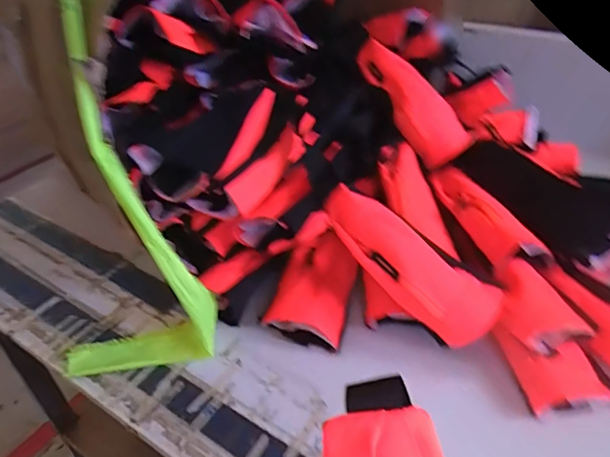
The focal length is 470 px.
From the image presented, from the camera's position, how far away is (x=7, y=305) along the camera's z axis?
0.642m

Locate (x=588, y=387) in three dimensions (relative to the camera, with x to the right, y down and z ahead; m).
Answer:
(0.293, 0.165, 0.486)

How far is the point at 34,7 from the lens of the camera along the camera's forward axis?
1.907 ft

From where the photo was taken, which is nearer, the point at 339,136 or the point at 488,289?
the point at 488,289

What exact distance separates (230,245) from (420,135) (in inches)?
12.95

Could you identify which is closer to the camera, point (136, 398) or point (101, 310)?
point (136, 398)

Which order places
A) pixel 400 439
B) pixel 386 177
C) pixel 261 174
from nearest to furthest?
pixel 400 439 → pixel 261 174 → pixel 386 177

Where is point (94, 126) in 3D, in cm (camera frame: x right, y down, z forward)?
(-20.7, -10.1, 46.3)

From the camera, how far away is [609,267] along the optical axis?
0.571 metres

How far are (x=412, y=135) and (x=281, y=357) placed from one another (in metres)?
0.379

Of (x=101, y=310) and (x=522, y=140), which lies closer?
(x=101, y=310)

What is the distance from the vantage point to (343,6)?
851 mm

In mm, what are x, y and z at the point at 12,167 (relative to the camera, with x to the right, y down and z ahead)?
(-1397, -293, 2244)

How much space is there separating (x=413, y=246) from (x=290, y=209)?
0.497ft

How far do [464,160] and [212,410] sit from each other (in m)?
0.486

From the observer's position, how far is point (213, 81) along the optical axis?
2.308ft

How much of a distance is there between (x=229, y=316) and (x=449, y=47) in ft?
1.926

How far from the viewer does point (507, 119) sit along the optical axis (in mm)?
731

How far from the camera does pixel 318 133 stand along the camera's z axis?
67.7 cm

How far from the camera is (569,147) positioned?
71.6 cm

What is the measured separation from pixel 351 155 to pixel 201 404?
0.380m

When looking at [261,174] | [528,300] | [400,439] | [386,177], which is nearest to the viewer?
[400,439]

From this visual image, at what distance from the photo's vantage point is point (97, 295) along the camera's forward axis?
652 millimetres
